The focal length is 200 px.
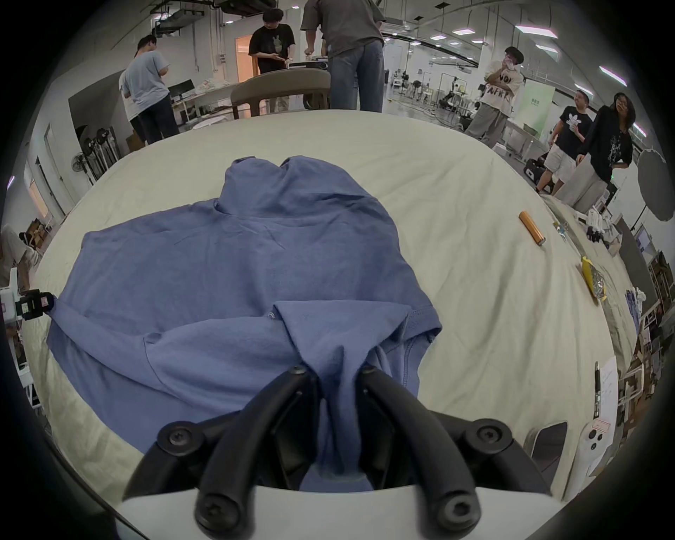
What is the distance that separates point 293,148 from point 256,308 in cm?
33.5

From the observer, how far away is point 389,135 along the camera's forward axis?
42.0cm

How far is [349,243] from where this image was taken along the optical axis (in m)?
0.20

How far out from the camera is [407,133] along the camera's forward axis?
454 mm

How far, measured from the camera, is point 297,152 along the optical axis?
33.2 centimetres

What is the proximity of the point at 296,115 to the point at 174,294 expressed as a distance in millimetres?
668

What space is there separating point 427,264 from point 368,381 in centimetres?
15.2

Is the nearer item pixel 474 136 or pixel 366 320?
pixel 366 320

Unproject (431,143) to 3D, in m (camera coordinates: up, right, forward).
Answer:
(0.339, 0.249, 0.424)

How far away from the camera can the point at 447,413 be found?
0.11 meters

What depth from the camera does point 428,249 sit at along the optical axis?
0.20m

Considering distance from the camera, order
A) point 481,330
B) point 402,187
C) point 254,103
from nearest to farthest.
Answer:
point 481,330
point 402,187
point 254,103

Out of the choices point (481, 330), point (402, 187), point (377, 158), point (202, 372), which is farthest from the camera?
point (377, 158)

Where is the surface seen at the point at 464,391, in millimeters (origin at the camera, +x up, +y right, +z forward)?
(-100, 105, 124)

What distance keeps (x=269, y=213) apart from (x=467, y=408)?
0.28 m

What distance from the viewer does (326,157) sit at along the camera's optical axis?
0.32 metres

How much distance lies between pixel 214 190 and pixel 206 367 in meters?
0.28

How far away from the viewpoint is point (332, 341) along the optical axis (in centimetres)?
10.3

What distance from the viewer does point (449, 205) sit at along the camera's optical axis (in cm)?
25.7

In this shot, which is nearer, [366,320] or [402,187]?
[366,320]

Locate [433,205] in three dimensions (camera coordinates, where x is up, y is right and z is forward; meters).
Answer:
(0.093, 0.135, 0.253)

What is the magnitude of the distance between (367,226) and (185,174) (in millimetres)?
395

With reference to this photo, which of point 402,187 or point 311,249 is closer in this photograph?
point 311,249
